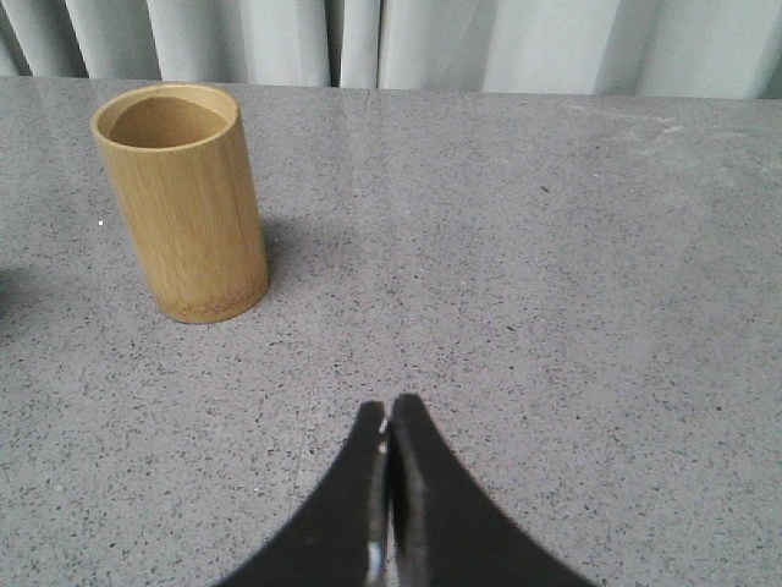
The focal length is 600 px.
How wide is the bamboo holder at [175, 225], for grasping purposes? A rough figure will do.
0.07 m
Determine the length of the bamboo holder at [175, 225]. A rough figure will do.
0.15 m
